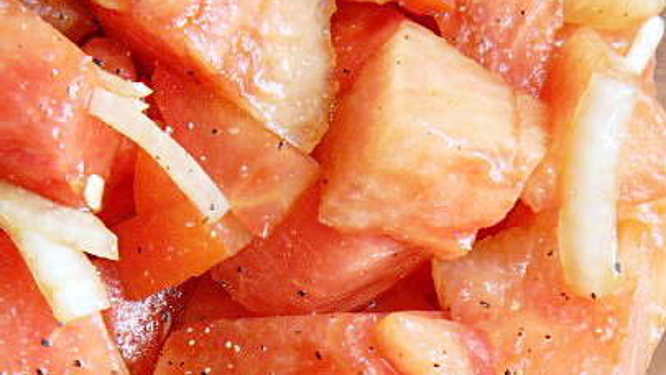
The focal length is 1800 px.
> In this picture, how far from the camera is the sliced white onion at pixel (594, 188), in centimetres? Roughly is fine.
29 cm.
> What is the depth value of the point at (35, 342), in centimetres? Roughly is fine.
28 cm.
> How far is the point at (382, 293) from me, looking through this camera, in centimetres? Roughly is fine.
31 cm.
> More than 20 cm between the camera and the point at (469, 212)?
Yes.
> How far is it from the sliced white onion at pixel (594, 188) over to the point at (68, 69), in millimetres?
83 mm.
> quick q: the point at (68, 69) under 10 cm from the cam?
No.
